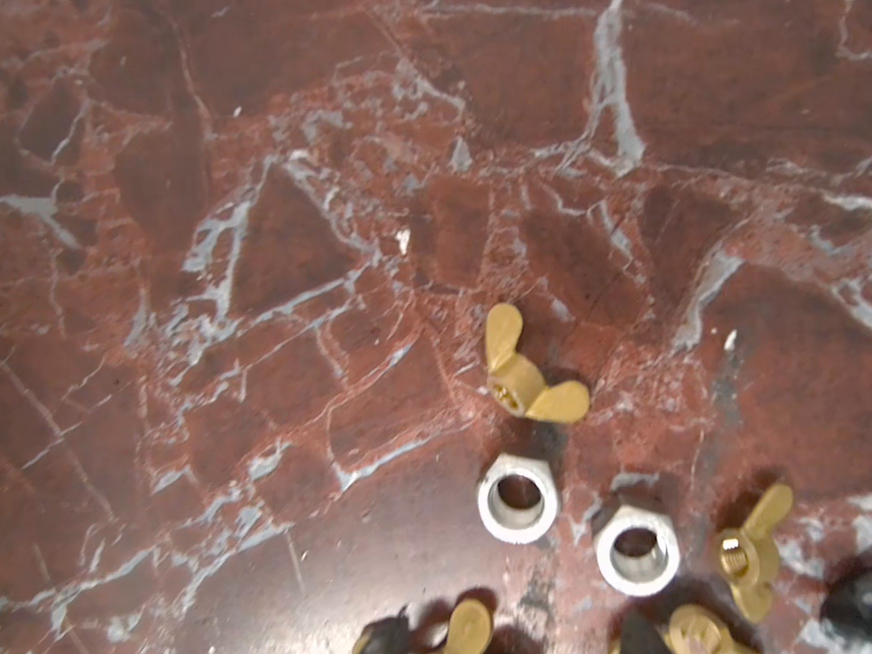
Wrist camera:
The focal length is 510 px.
1. With y measured upward from the image's bottom edge, is the y of the brass wing nut near 519,388 less than the y of the silver nut near 519,519?
No.
2. Scanning upward from the bottom edge of the image, which of the silver nut near 519,519 or the brass wing nut near 519,388 do you hit last?
The brass wing nut.
